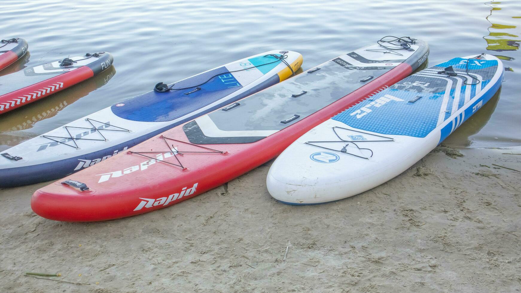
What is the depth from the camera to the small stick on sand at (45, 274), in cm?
313.9
